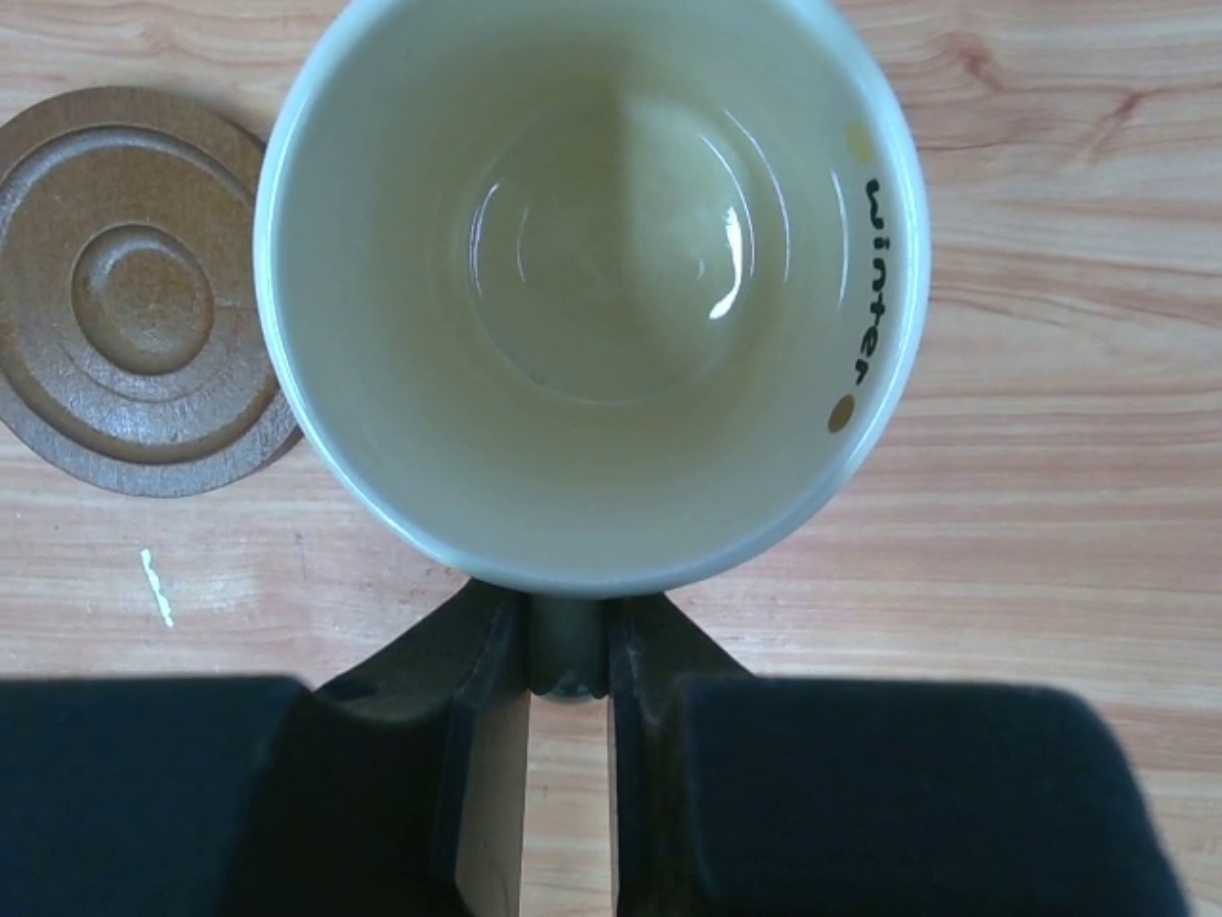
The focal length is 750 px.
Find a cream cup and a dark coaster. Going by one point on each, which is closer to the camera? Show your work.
Cream cup: pixel (592, 287), depth ≈ 14.5 cm
Dark coaster: pixel (144, 316), depth ≈ 20.5 cm
Depths: 14.5 < 20.5
Closer: cream cup
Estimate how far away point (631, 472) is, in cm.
12.3
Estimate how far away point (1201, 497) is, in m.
0.203
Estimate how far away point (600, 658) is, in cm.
11.3
